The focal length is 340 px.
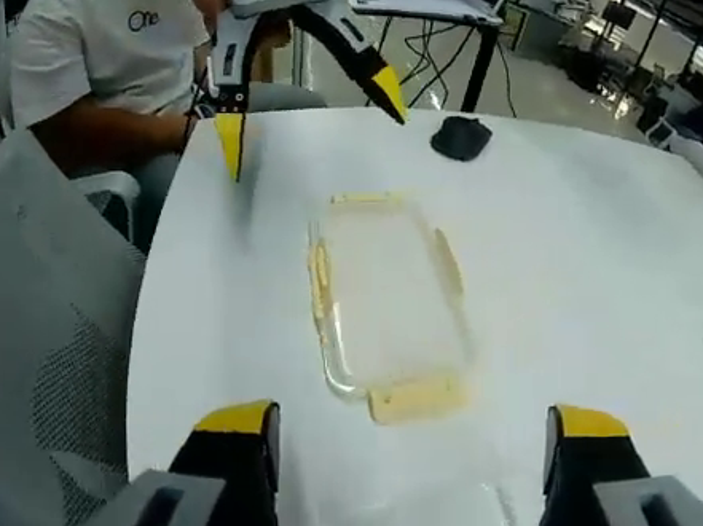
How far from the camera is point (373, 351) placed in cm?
22.8

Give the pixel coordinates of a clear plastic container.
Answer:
(389, 300)

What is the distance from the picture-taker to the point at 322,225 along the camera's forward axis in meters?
0.299

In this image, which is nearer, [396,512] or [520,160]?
[396,512]

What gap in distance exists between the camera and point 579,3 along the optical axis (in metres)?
2.852

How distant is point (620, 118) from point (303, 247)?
3962mm

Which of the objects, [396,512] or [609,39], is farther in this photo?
[609,39]

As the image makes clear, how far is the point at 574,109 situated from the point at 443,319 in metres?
3.247

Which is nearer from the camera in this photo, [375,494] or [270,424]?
[270,424]

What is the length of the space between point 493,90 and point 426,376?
2760 millimetres

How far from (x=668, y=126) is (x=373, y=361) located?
7.992 ft

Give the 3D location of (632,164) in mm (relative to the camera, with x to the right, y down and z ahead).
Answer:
(529, -184, 455)

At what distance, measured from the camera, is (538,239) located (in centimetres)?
30.6

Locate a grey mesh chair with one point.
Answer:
(7, 348)

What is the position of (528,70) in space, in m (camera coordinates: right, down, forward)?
(1.909, -2.158, 2.920)

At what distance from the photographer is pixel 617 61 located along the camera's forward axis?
2.756 m

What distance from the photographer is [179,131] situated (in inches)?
22.21

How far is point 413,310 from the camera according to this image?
0.251m

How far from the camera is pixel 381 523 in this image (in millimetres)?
157
